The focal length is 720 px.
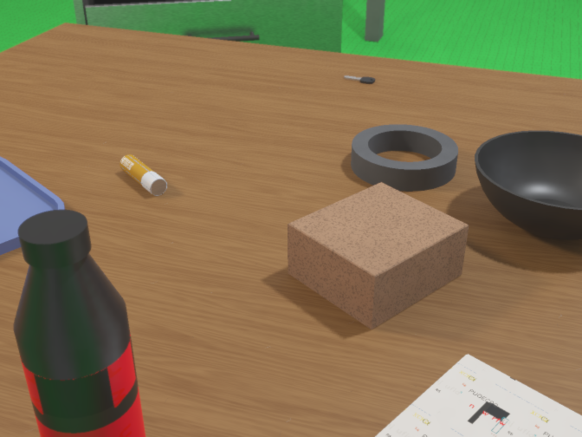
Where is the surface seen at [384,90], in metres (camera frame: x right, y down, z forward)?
(0.122, -0.167, 0.942)

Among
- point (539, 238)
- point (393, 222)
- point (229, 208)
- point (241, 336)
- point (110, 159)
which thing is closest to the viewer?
point (241, 336)

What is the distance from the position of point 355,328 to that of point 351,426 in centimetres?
9.5

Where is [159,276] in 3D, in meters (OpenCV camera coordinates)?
(-0.106, 0.046, 0.586)

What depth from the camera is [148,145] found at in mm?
798

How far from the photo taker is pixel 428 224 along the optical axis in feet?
1.842

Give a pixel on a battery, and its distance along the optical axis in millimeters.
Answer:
(143, 175), 702 millimeters

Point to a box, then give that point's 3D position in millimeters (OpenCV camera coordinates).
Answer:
(376, 252), at (62, 25, 527)

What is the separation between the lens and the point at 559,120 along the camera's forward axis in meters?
0.860

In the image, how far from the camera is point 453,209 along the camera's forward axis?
26.65 inches

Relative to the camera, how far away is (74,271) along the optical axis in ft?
1.085

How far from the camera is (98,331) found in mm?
339

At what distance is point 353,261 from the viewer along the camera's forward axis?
518mm

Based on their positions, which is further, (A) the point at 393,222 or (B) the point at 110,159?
(B) the point at 110,159

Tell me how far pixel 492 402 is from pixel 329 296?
0.514 feet

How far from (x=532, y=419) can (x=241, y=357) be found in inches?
7.67

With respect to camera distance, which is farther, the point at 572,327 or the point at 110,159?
the point at 110,159

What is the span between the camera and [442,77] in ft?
3.231

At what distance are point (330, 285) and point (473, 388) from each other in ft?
0.461
